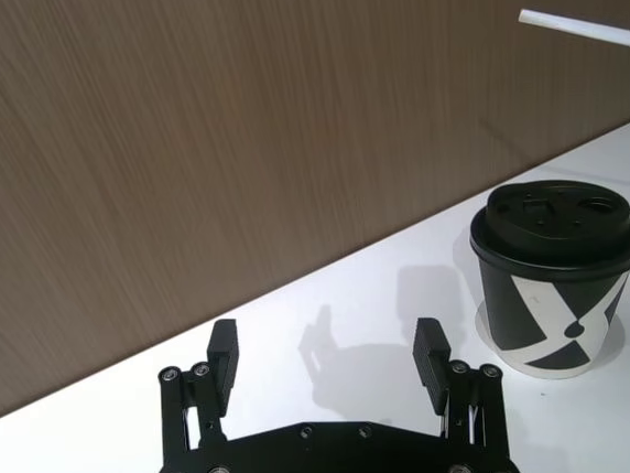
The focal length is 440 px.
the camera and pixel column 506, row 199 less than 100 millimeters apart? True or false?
False
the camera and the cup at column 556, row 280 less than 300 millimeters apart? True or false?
True
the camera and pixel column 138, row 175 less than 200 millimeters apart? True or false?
False
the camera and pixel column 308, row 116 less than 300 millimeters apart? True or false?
False
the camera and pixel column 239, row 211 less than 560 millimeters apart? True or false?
True
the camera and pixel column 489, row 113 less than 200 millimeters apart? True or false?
False
